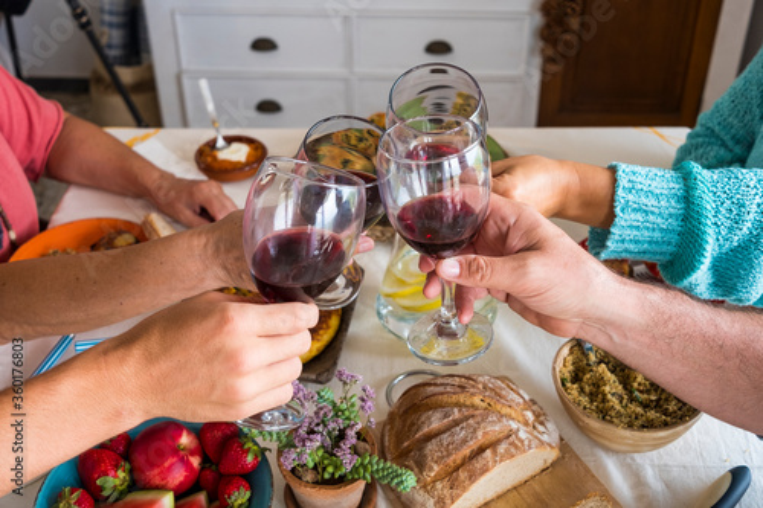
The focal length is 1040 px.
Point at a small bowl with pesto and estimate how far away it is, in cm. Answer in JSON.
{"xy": [617, 401], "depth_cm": 92.9}
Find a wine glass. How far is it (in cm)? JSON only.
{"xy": [299, 243], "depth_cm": 79.9}
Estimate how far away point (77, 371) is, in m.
0.79
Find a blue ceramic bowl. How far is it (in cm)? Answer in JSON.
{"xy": [72, 476], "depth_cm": 84.1}
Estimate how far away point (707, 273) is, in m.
1.00
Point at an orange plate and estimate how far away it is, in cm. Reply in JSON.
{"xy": [75, 237], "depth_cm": 116.0}
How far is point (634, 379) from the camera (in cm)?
95.2
